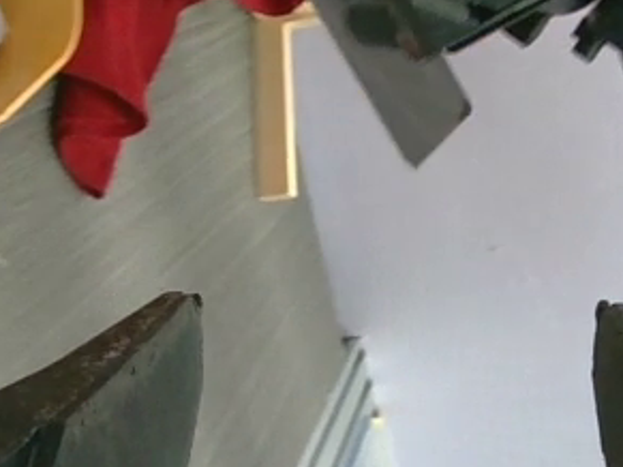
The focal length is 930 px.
Q: How far does point [589, 93] lie from the point of view of this shot? I need it in m. A rough figure will do. Reply in plain English.
A: The distance from the camera to point [589, 93] is 0.68 meters.
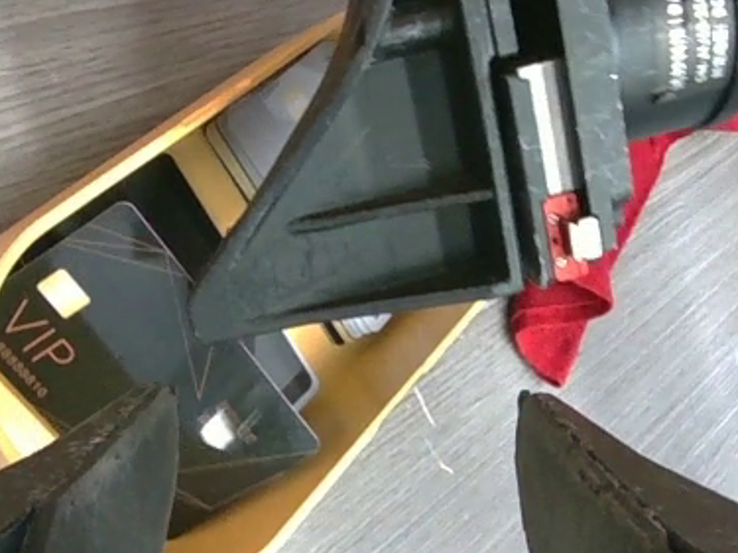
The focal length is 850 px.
Q: How far does point [674, 345] lie from the point of view of this shot? I need it in m. A rough figure will do. Reply in plain English.
A: The distance from the camera to point [674, 345] is 0.44 meters.
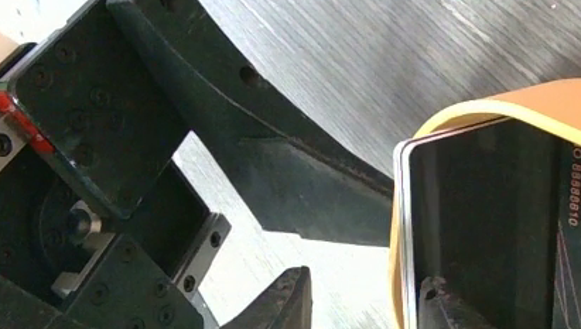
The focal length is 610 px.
Q: How far does point [2, 256] lie from the point of view of this shot? I need it in m. A rough figure will do. Reply in plain English.
A: The distance from the camera to point [2, 256] is 0.17 meters.
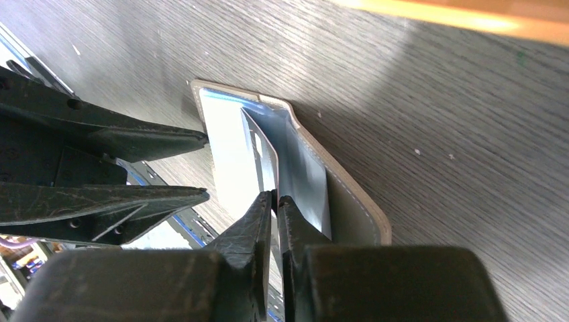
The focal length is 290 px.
Q: How far does point [567, 137] lie from the point of view of this shot? I need it in m. A rough figure will do. Reply in plain English.
A: The distance from the camera to point [567, 137] is 0.08 meters.
